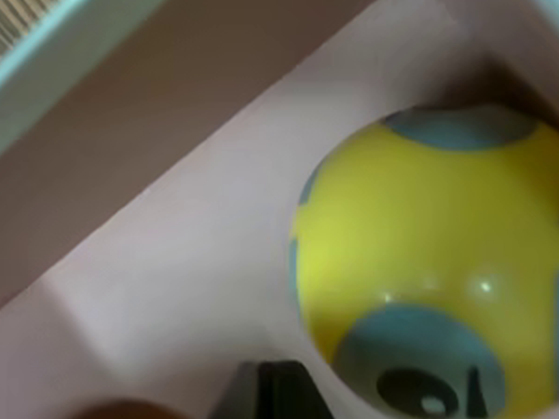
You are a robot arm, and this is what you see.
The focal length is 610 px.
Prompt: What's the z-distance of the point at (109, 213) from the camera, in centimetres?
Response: About 15.7 centimetres from the camera.

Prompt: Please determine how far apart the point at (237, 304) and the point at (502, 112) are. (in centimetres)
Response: About 8.6 centimetres.

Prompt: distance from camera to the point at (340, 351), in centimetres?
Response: It's about 9.9 centimetres away.

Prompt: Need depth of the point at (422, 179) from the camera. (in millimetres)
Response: Approximately 92 millimetres.

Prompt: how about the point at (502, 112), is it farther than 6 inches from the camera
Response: nope

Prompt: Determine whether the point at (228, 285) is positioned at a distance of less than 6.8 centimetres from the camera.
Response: nope

